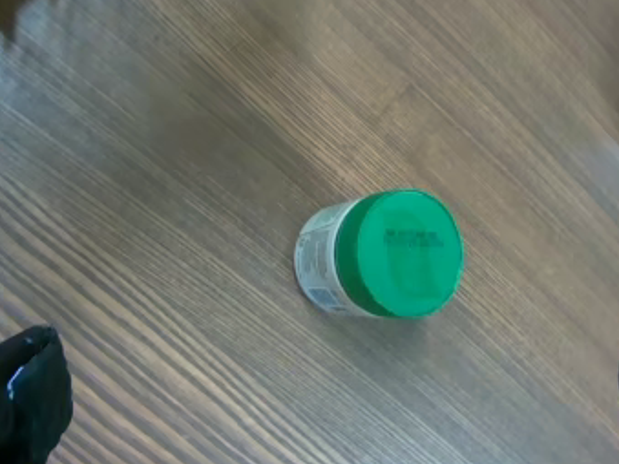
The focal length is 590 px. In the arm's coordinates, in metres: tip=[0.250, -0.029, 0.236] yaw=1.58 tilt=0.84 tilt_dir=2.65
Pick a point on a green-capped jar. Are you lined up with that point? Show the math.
Green-capped jar: pixel (380, 247)
Going straight down, the gripper lands at: (124, 318)
Error right in the picture ≈ 0.106 m
Error up in the picture ≈ 0.036 m
Picture right, in the arm's axes = (cos(yaw), sin(yaw)) = (cos(1.58), sin(1.58)) = (-0.009, 1.000)
Picture up, in the arm's axes = (-sin(yaw), cos(yaw)) = (-1.000, -0.009)
Move = error right × picture right + error up × picture up = 0.106 × (-0.009, 1.000) + 0.036 × (-1.000, -0.009) = (-0.037, 0.106) m
Target = tip + move = (0.250, -0.029) + (-0.037, 0.106) = (0.213, 0.077) m
Distance to move = √((-0.037)² + 0.106²) = 0.112 m
Lined up (within 0.02 m)? 0.112 ≥ 0.02, so no
